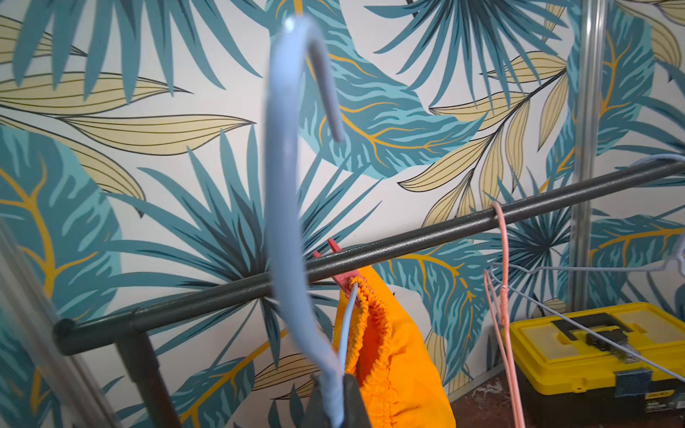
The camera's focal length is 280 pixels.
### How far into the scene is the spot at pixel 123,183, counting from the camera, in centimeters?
The camera is 41.2 centimeters from the spot at pixel 123,183.

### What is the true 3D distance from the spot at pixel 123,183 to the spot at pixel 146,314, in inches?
I'd say 12.3 inches.

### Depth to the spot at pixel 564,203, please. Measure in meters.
That's 0.240 meters.

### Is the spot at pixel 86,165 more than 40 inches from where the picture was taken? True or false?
false

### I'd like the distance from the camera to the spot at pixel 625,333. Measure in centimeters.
Roughly 62.1 centimeters from the viewpoint.

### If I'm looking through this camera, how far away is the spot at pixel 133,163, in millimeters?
It's 414 millimeters away.

